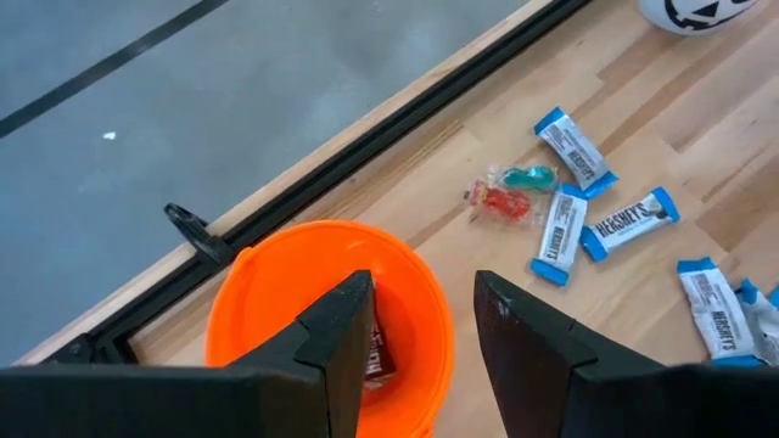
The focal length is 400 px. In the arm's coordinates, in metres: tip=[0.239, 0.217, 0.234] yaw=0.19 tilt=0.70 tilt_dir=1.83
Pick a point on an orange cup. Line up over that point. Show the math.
Orange cup: at (263, 292)
Spot straight below the gripper: (423, 333)
Offset right in the image: about -0.108 m
Offset up in the image: about 0.028 m
Image right, in the arm's axes = (cos(yaw), sin(yaw)) = (cos(0.19), sin(0.19)) = (0.982, 0.189)
Image up, in the arm's axes = (-sin(yaw), cos(yaw)) = (-0.189, 0.982)
Move = offset right * image right + offset up * image up = -0.108 * (0.982, 0.189) + 0.028 * (-0.189, 0.982) = (-0.111, 0.007) m
New position = tip + move = (0.239, 0.217) + (-0.111, 0.007) = (0.128, 0.224) m
Length of the move = sqrt((-0.111)^2 + 0.007^2) = 0.111 m
Lined up before moving (within 0.02 m)? 0.111 >= 0.02, so no
